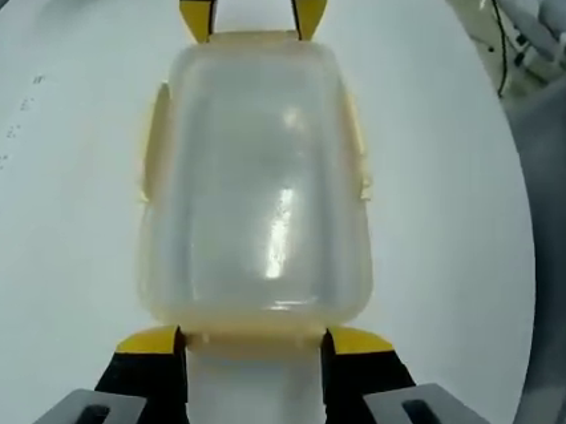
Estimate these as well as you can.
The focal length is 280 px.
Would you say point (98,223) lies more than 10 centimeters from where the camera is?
yes

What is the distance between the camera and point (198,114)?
18.7 centimeters

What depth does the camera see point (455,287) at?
19.2 centimeters

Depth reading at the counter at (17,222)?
18.1 centimeters

